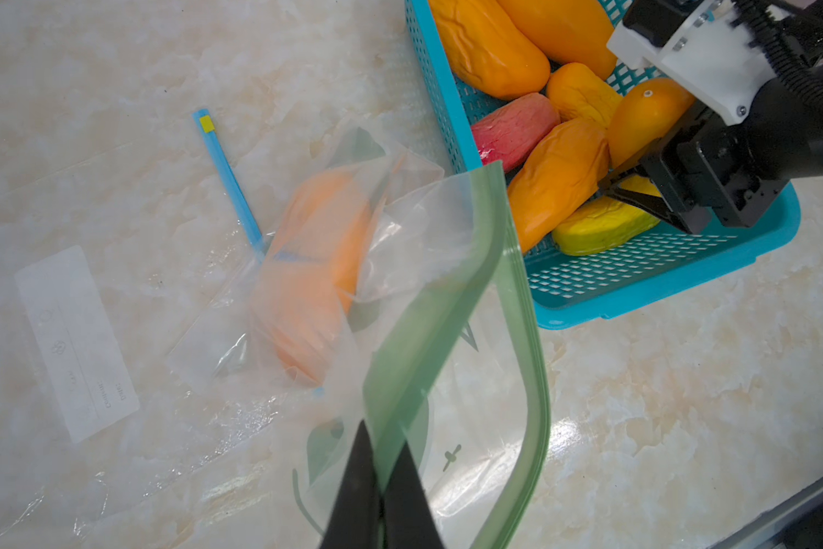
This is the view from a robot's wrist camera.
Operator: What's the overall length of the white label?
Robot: 5 inches
